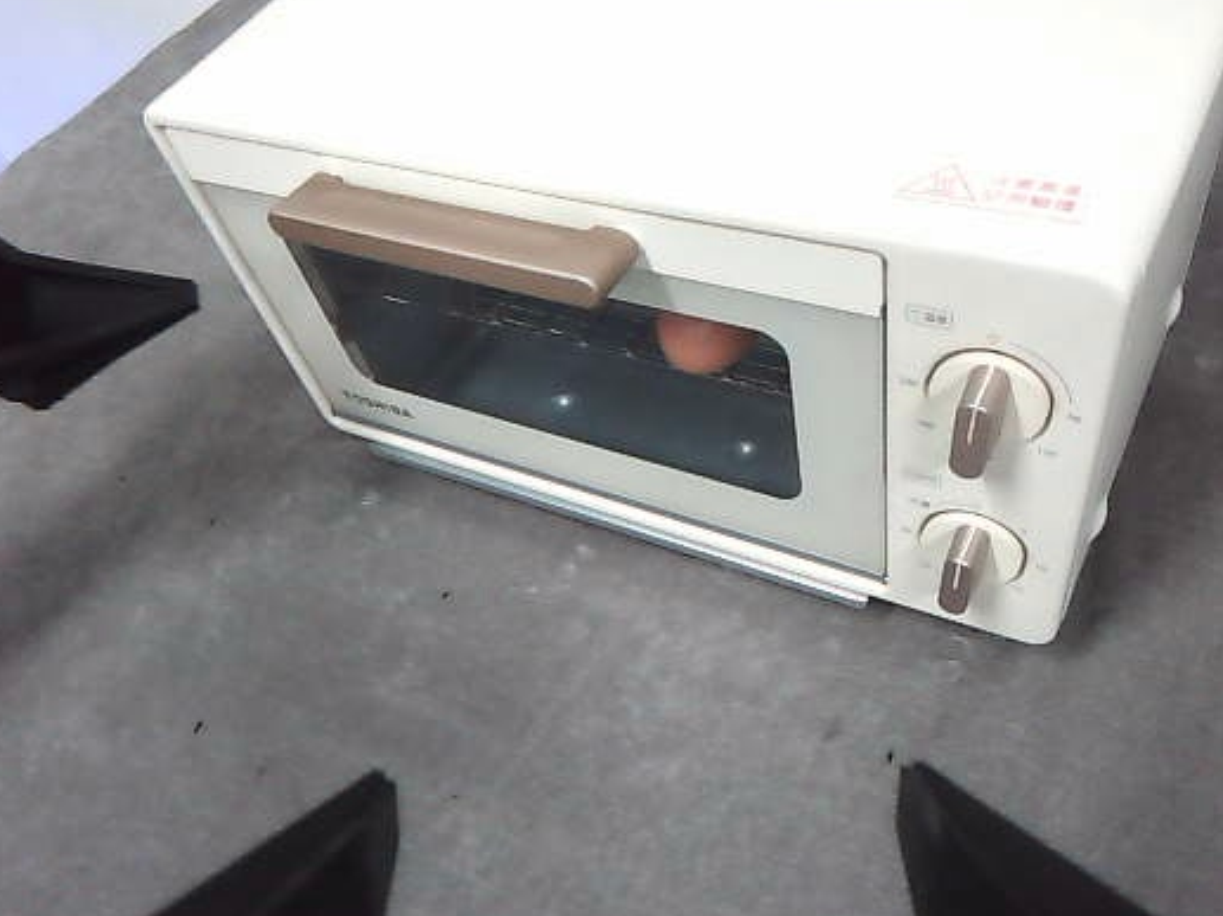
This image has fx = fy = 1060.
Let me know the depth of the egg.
15.9 inches
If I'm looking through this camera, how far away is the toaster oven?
12.7 inches
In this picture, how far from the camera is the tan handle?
12.9 inches
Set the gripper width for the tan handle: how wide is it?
1.0 inches
